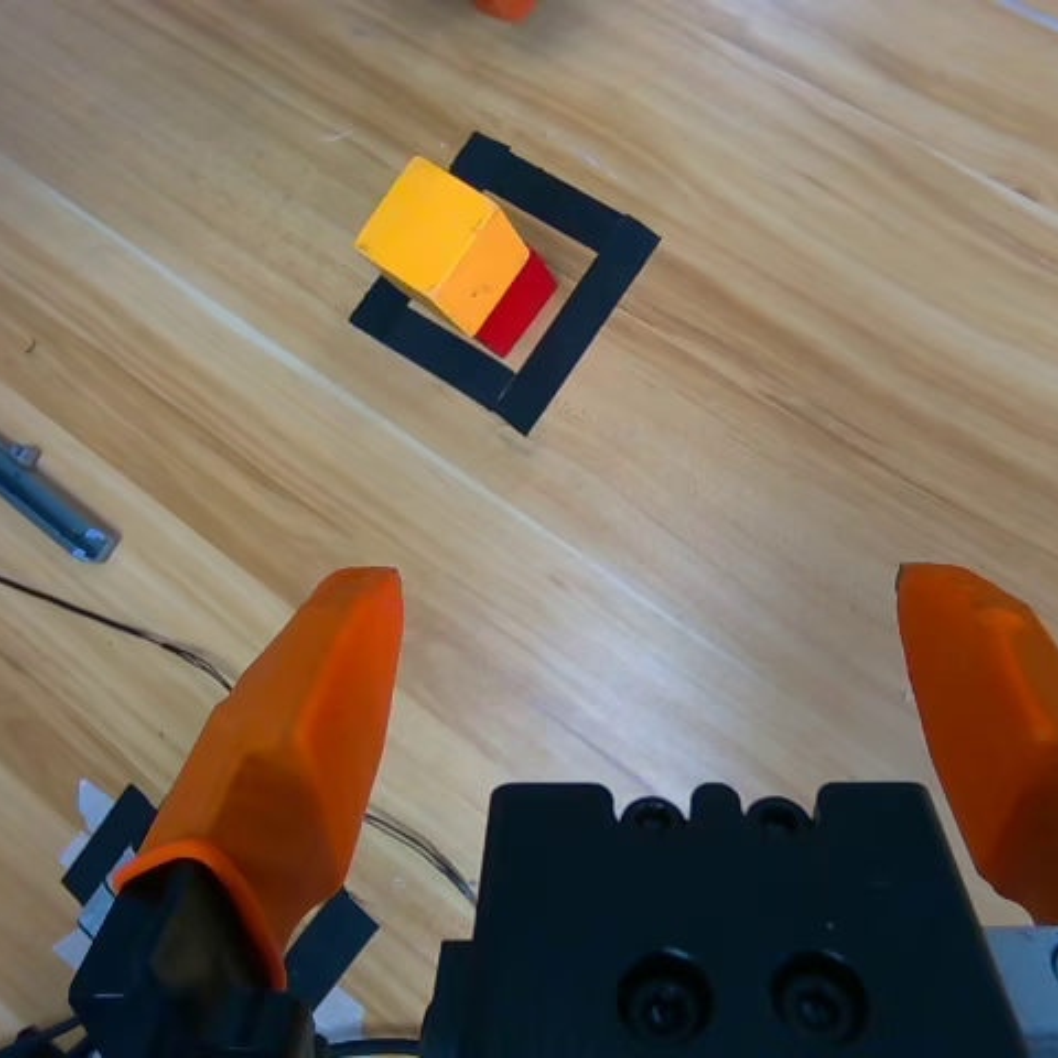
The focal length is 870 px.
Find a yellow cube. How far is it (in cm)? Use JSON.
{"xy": [437, 236], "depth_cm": 29.9}
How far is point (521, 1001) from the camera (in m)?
0.067
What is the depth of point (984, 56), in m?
0.348
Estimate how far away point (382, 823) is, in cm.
36.2
